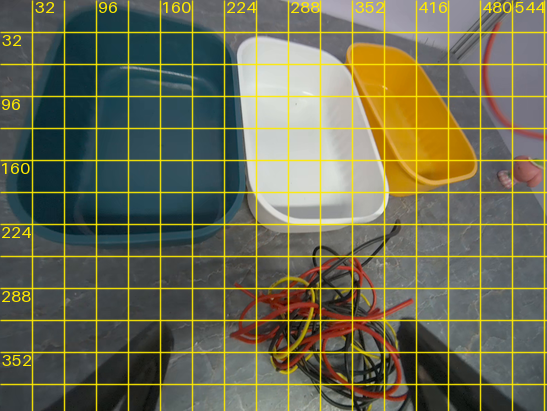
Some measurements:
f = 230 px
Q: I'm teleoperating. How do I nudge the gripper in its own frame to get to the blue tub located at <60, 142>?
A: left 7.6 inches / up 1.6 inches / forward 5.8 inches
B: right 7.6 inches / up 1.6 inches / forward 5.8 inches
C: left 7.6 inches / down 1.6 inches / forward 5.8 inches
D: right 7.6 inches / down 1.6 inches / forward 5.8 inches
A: A
